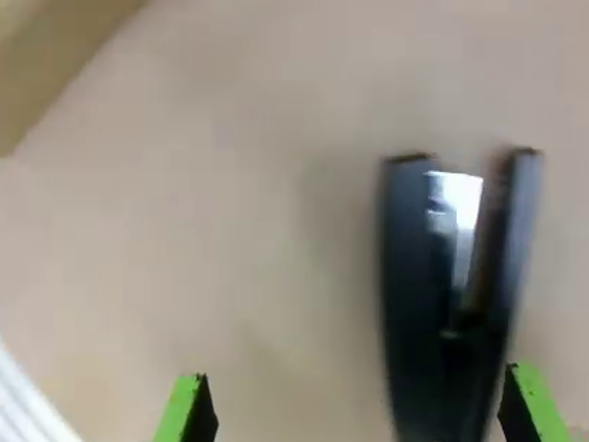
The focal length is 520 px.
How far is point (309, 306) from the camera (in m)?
0.208
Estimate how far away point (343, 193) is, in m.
0.199
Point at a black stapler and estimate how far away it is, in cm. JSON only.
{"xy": [453, 303], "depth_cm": 17.6}
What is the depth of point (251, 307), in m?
0.211
